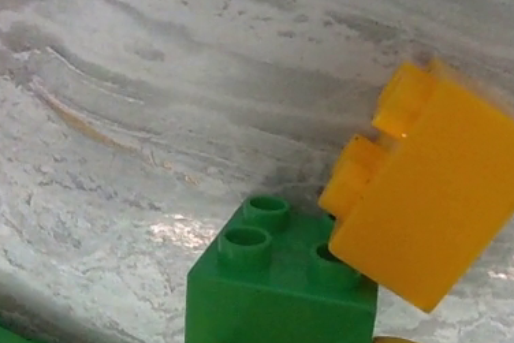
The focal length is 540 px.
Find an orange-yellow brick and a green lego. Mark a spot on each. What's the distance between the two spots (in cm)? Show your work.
Orange-yellow brick: pixel (420, 198), depth ≈ 7.7 cm
Green lego: pixel (271, 297), depth ≈ 8.6 cm
Offset in the image plane ≈ 2.7 cm
Depth offset = 8.6 - 7.7 = 0.9 cm
Distance = √(offset in the image plane² + depth offset²) = √(2.7² + 0.9²) = 2.8 cm
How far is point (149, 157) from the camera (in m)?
0.118
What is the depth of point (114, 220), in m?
0.124
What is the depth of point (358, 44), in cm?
10.2
